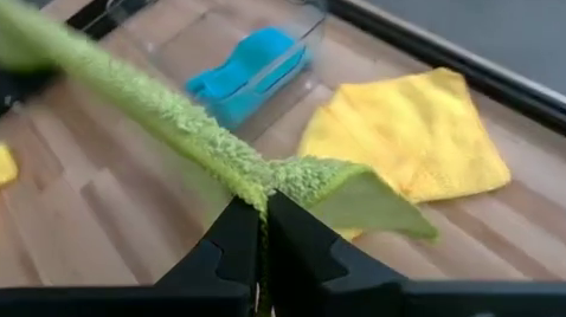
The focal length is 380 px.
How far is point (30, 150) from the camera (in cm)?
55.0
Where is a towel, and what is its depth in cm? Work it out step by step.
Location: (399, 125)
Endpoints: (312, 155), (483, 127)
Size in pixels = √((483 − 312)² + (155 − 127)²) = 173 px
True size ≈ 17.6 cm
Distance = focal length × true size / size in pixels = 380 × 17.6 / 173 = 38.7 cm
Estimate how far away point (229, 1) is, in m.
0.603
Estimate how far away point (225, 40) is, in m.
0.561
